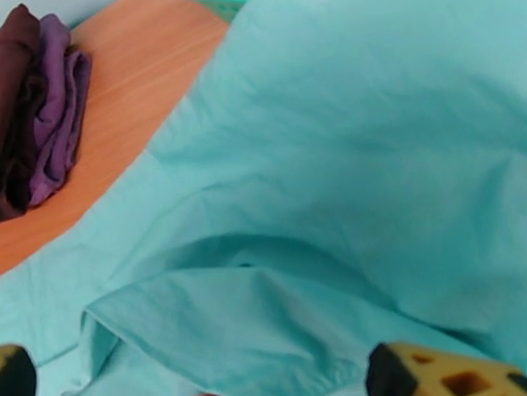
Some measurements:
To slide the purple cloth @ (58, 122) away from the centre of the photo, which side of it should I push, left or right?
Right

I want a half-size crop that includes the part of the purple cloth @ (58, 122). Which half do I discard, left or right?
Right

